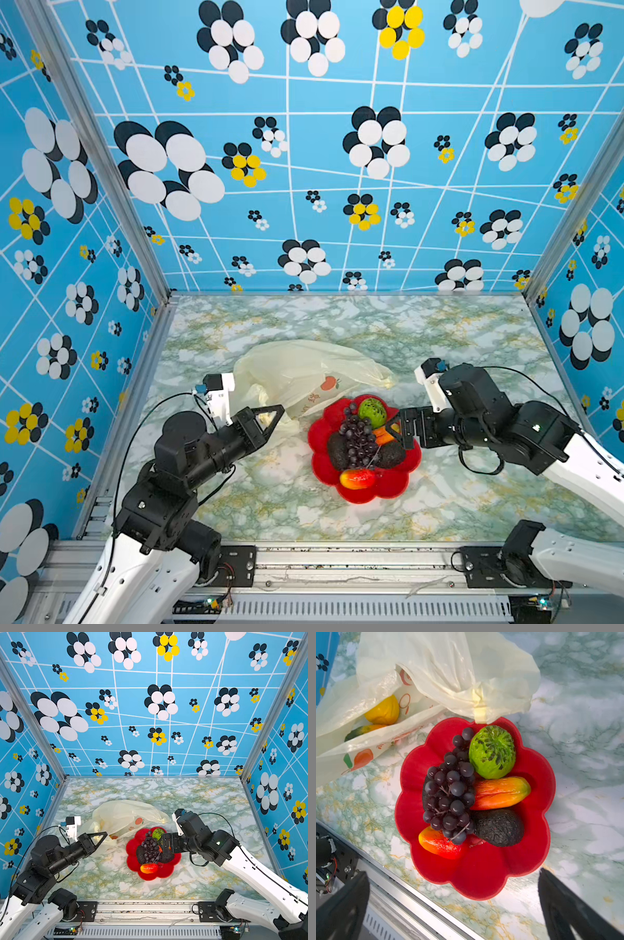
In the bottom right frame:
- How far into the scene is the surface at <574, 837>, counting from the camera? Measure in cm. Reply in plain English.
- From the viewpoint of this photo, the surface at <574, 837> is 25.6cm away.
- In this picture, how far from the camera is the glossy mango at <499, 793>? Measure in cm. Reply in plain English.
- The glossy mango at <499, 793> appears at a camera distance of 24.9cm.
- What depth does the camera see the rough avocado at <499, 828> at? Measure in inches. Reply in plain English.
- In this image, the depth of the rough avocado at <499, 828> is roughly 9.1in.
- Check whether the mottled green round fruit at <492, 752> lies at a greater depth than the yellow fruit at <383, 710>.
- no
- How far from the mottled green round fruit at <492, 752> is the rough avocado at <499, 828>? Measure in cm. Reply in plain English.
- The real-world distance between the rough avocado at <499, 828> and the mottled green round fruit at <492, 752> is approximately 9.2cm.
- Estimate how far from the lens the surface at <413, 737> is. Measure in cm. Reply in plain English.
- Seen from the camera, the surface at <413, 737> lies at a depth of 36.2cm.
